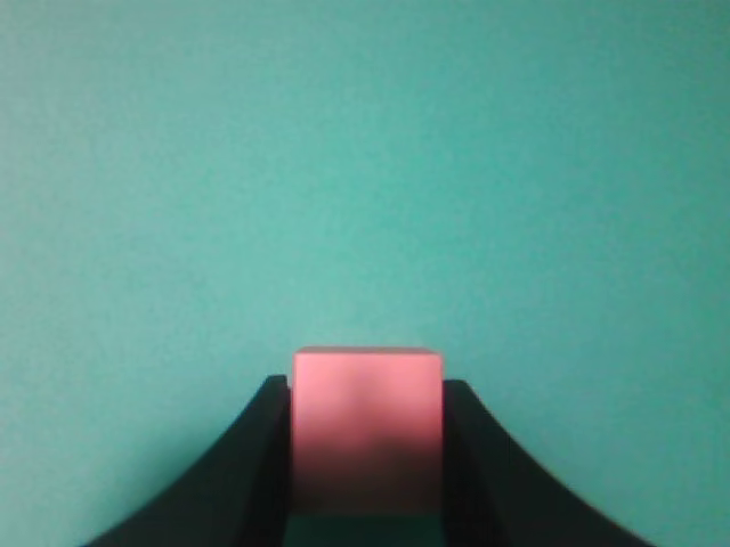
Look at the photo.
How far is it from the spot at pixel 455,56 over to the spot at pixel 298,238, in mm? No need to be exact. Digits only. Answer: 63
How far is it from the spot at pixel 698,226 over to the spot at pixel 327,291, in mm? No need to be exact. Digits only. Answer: 96
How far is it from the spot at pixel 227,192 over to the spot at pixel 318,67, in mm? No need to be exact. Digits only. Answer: 40
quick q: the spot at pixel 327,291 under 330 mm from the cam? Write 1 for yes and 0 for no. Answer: 1
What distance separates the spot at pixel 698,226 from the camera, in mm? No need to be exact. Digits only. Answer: 144
